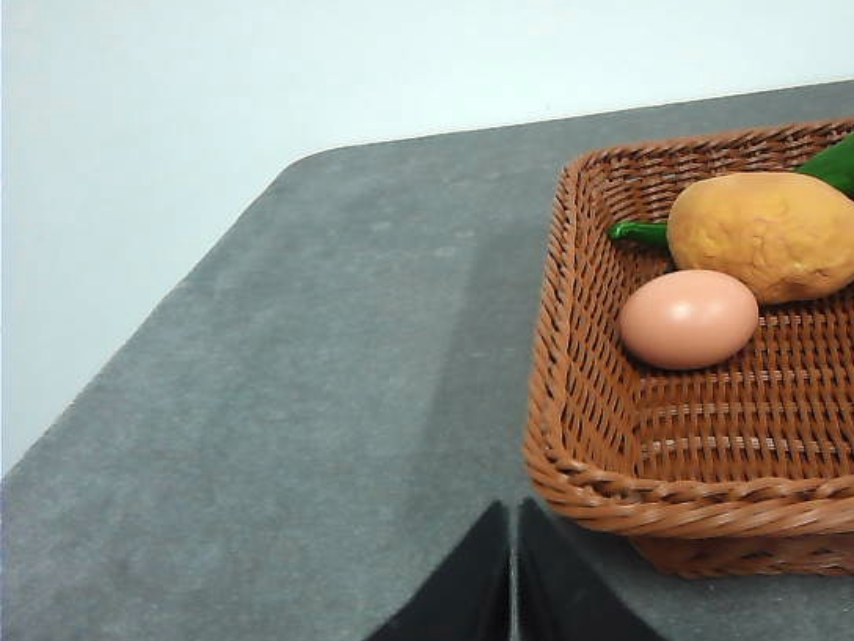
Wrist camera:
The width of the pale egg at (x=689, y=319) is 5.8 cm.
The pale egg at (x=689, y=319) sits 29.8 cm from the camera.
